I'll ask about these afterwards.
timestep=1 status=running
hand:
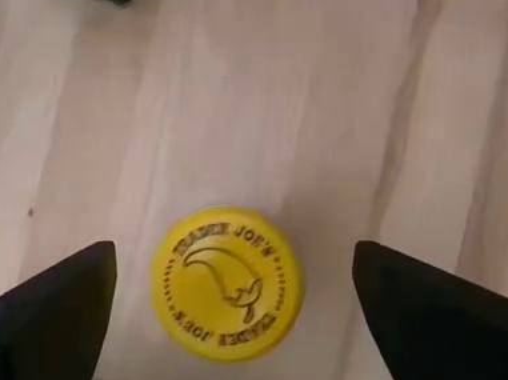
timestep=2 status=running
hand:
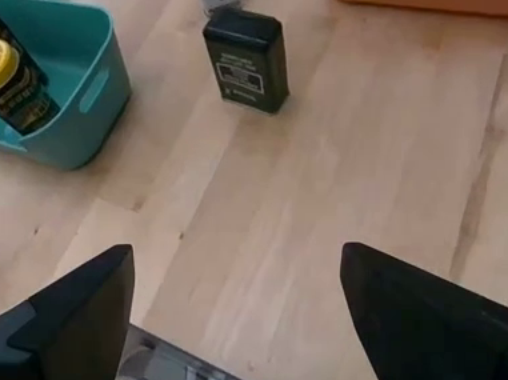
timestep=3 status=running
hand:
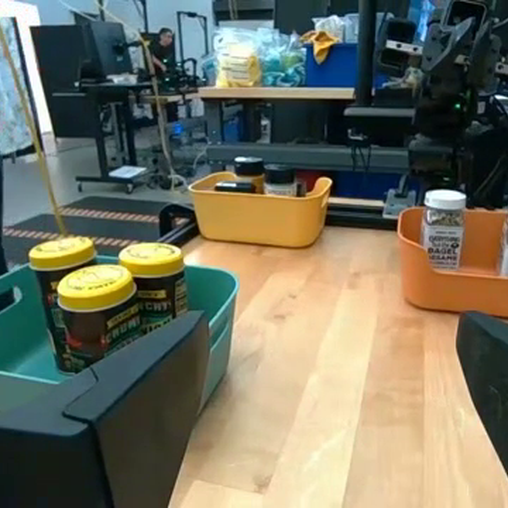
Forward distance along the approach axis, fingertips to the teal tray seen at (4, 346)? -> Along where the gripper points, the separation between its tips and the teal tray seen at (4, 346) is 9.3 in.
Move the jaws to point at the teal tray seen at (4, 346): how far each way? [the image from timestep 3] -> In the plane at right angles to the fingers, the tool must move to align with the teal tray seen at (4, 346) by 9.9 in to the left and 5.7 in down.
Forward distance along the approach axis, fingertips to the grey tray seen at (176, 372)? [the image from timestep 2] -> The gripper's remaining advance to be level with the grey tray seen at (176, 372) is 5.7 in.
